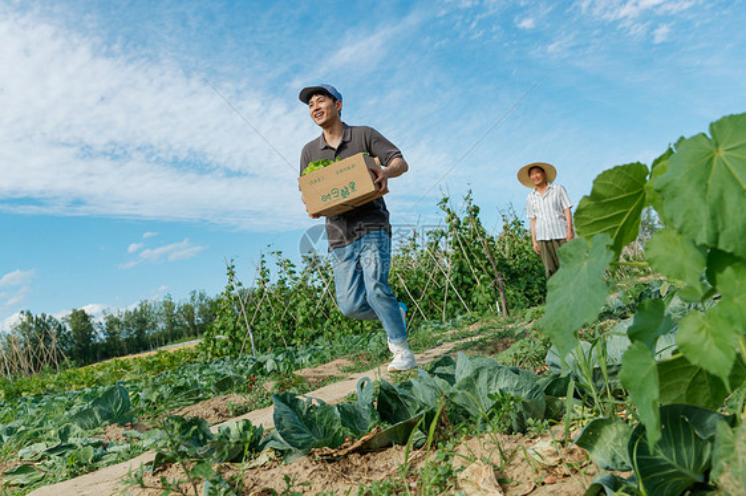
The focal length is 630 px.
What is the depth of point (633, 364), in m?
1.35
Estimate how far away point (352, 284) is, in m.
3.75
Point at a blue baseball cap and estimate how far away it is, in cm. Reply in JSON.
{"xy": [319, 89], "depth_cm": 370.4}
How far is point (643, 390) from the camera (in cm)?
134.4
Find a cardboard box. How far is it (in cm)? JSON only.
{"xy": [340, 186], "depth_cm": 348.8}
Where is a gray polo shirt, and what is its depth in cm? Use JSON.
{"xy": [368, 210], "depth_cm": 361.8}
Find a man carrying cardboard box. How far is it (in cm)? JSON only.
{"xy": [360, 223], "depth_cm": 361.6}
